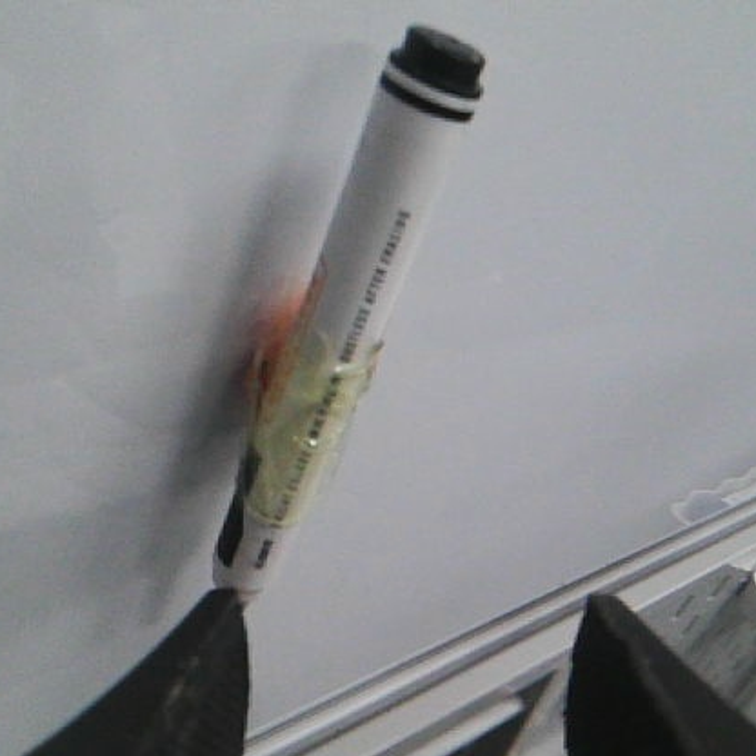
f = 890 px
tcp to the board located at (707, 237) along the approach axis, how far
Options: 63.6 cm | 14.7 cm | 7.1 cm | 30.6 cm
14.7 cm
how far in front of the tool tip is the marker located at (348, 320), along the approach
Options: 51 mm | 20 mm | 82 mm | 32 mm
51 mm
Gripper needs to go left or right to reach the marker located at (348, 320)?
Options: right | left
left
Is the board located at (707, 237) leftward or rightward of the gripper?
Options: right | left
right
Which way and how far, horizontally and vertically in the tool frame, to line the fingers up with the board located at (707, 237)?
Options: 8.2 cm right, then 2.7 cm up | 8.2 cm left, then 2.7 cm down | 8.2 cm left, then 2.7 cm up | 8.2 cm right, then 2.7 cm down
8.2 cm right, then 2.7 cm up
